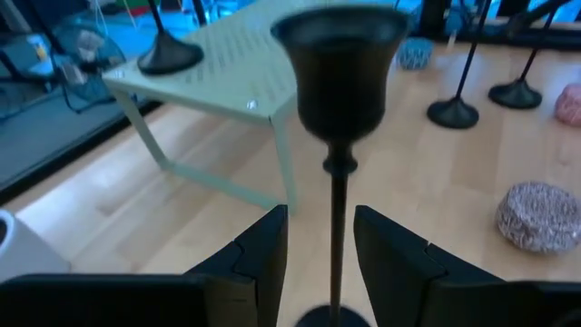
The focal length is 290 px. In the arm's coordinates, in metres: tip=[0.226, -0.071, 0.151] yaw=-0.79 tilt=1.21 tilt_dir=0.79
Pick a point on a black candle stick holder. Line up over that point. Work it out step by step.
Black candle stick holder: pixel (338, 101)
Spot straight below the gripper: (320, 217)
Gap right in the picture ≈ 0.004 m
Gap up in the picture ≈ -0.004 m
Picture right, in the arm's axes = (cos(yaw), sin(yaw)) = (cos(-0.79), sin(-0.79)) = (0.704, -0.710)
Picture up, in the arm's axes = (-sin(yaw), cos(yaw)) = (0.710, 0.704)
Move = gap right × picture right + gap up × picture up = 0.004 × (0.704, -0.710) + (-0.004) × (0.710, 0.704) = (0.000, -0.006) m
New position = tip + move = (0.226, -0.071) + (0.000, -0.006) = (0.226, -0.077) m
Length of the move = √(0.000² + (-0.006)²) = 0.006 m
Lined up before moving (within 0.02 m)? 0.006 < 0.02, so yes
